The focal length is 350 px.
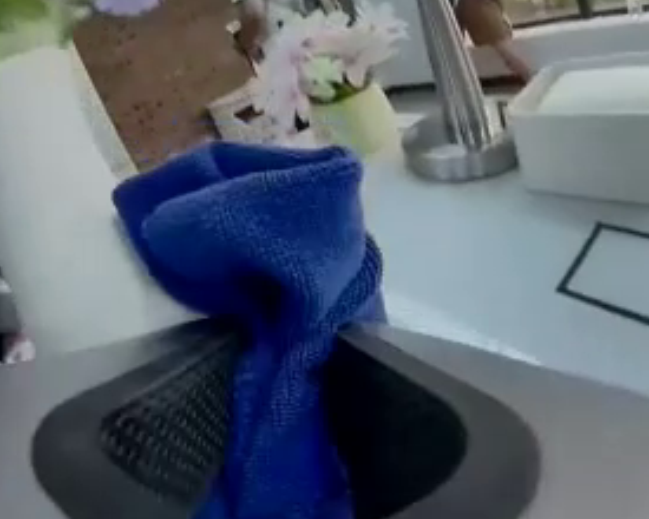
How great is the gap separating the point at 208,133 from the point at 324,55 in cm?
268.8

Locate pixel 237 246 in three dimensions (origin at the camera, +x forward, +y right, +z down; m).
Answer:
(0.089, -0.022, -0.003)

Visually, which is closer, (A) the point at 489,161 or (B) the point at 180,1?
(A) the point at 489,161

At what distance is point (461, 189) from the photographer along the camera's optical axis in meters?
0.311

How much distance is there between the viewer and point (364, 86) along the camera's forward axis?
1.350ft

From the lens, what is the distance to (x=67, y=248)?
0.094 m

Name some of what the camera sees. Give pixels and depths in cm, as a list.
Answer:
- bunched blue cloth [253, 267]: 9.2 cm

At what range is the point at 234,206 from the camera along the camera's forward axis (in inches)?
3.51

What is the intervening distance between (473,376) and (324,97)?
0.390 meters

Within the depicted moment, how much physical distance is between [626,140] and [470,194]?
134 millimetres

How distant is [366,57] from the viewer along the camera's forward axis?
1.234 feet

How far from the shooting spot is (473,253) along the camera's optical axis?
0.812 feet

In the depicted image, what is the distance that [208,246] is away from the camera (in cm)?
8.9

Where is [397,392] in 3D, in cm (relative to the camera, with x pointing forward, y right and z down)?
(8.7, 1.7, 3.2)

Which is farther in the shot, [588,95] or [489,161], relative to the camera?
[489,161]

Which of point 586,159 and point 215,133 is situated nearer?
point 586,159

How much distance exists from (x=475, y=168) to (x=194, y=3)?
118.28 inches

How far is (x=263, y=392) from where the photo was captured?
0.109m
